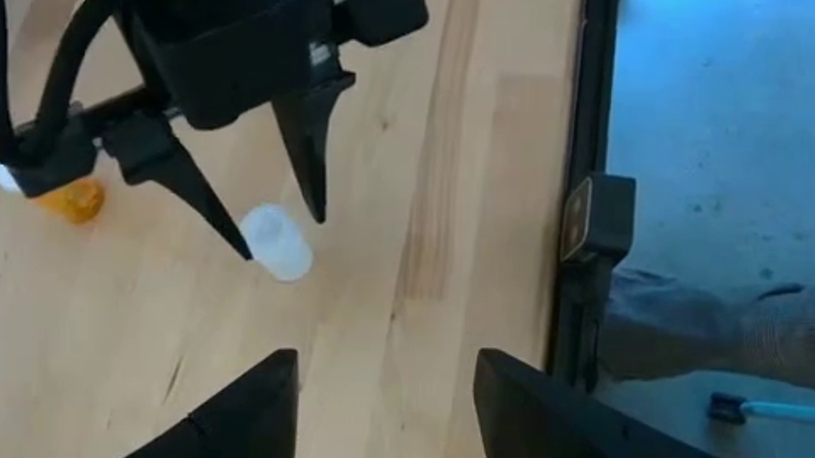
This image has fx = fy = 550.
The white cap at (279, 245) sits on which side of the fingers, left or right?
=> I'd say left.
how far do I still have to push forward to be even with the bottle at (75, 201)
I need it in inches.
=> 12.0 in or so.
Which way, and how far, should the hand shift sideways to be centered on the bottle at (75, 201), in inches?
=> About 8.0 in to the left, I think.
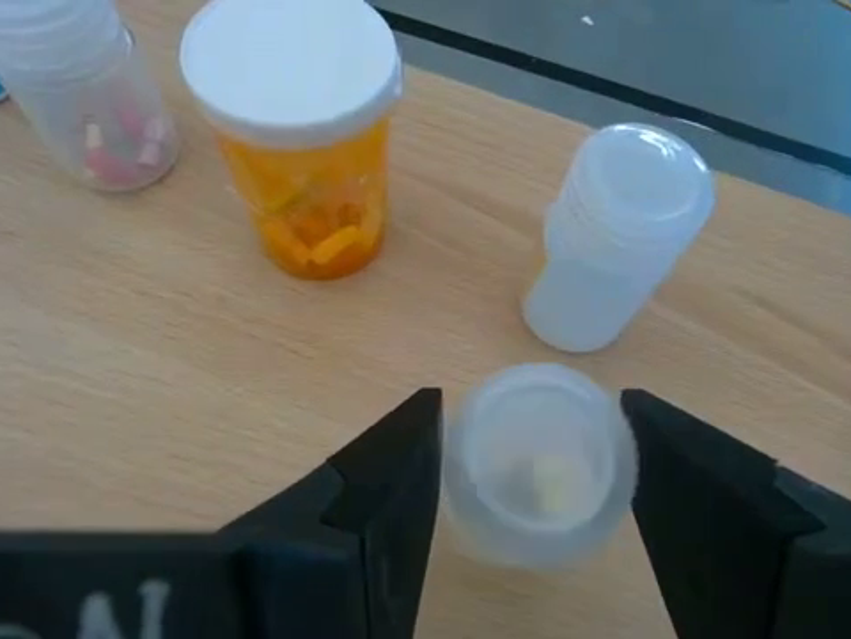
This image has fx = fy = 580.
The small translucent white pill bottle at (628, 213) sits on which side of the fingers, left or right?
=> I'd say right.
how far do I still have to push forward to be even with the orange bottle at (296, 91)
I need it in inches.
=> 1.2 in or so.
Which way, and how far, should the hand shift sideways to be centered on the orange bottle at (296, 91), in inches?
=> About 1.9 in to the left, I think.
